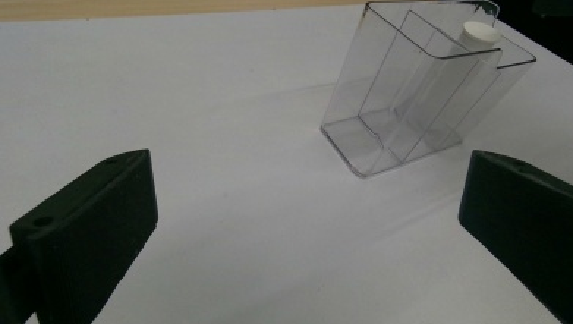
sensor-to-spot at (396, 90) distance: 0.19 m
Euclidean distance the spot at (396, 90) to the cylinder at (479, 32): 0.12 m
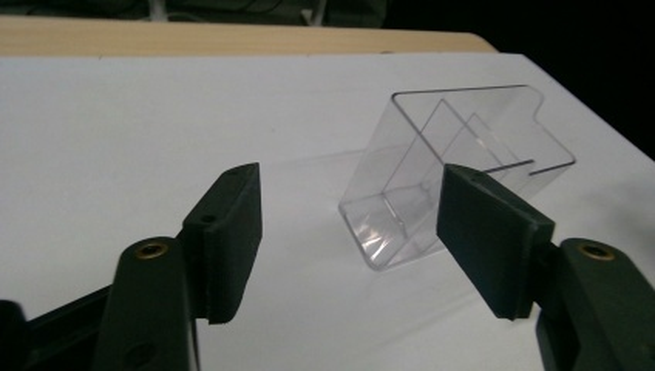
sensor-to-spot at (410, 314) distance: 0.21 m
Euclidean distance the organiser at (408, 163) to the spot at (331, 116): 0.15 m
